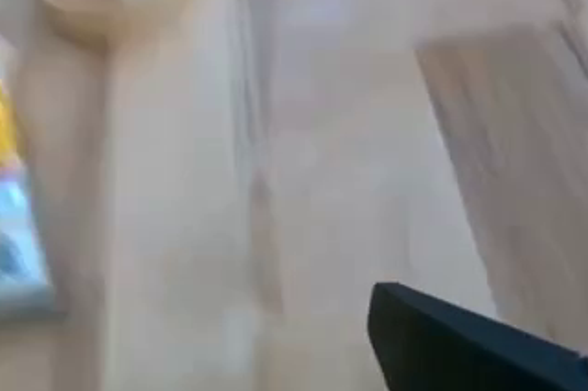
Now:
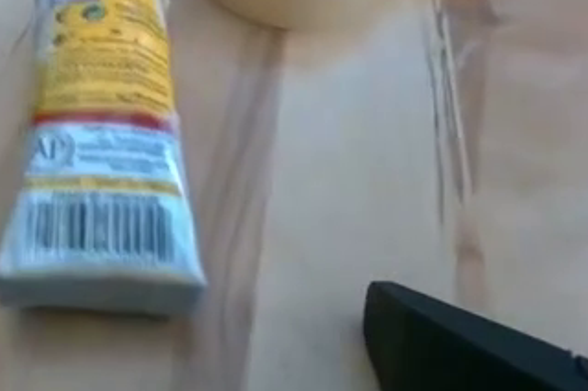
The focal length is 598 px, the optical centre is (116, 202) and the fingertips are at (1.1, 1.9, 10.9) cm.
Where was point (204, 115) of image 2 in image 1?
[55, 138]
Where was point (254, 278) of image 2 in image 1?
[105, 262]
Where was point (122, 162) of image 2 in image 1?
out of view
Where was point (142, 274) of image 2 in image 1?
[4, 294]
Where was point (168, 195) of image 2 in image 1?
[14, 228]
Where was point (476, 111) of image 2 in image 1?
[266, 67]
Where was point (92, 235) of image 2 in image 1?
out of view
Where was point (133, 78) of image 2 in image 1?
out of view
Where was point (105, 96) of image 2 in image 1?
out of view
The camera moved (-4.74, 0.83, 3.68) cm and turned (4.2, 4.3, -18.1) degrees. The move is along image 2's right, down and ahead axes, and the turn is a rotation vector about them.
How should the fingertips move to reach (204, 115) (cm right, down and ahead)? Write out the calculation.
Same point in image 1: (55, 138)
Lens distortion: small
With the camera's turn undone = (55, 138) rotated by (-4.2, -4.3, 18.1) degrees = (27, 158)
Disparity in x = 27 - 204 = -177 px
Pixels from centre = 27 - 116 = -89 px
Depth = (focal length * move right - pixels from centre * move ahead) / disparity = (598 * (-4.74) - (-89) * 3.68) / (-177) = (-2834.52 - (-327.52)) / (-177) = -2507 / (-177) = 14.2 cm
Right of the camera = (x - centre x) * depth / focal length = (204 - 116) * 14.2 / 598 = 2.1 cm
Down from the camera = (y - centre y) * depth / focal length = (115 - 202) * 14.2 / 598 = -2.1 cm
From the fingertips = (right, down, depth) - fingertips = (2.1, -2.1, 14.2) - (1.1, 1.9, 10.9) = (1.0, -4.0, 3.3) cm
If I closed now, would that point be between the fingertips? no
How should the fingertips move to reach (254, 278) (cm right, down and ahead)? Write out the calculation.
Same point in image 1: (105, 262)
Lens distortion: small
With the camera's turn undone = (105, 262) rotated by (-4.2, -4.3, 18.1) degrees = (35, 293)
Disparity in x = 35 - 254 = -219 px
Pixels from centre = 35 - 116 = -81 px
Depth = (focal length * move right - pixels from centre * move ahead) / disparity = (598 * (-4.74) - (-81) * 3.68) / (-219) = (-2834.52 - (-298.08)) / (-219) = -2536.44 / (-219) = 11.6 cm
Right of the camera = (x - centre x) * depth / focal length = (254 - 116) * 11.6 / 598 = 2.7 cm
Down from the camera = (y - centre y) * depth / focal length = (278 - 202) * 11.6 / 598 = 1.5 cm
From the fingertips = (right, down, depth) - fingertips = (2.7, 1.5, 11.6) - (1.1, 1.9, 10.9) = (1.6, -0.4, 0.7) cm
If I closed now, would that point be between the fingertips? maybe
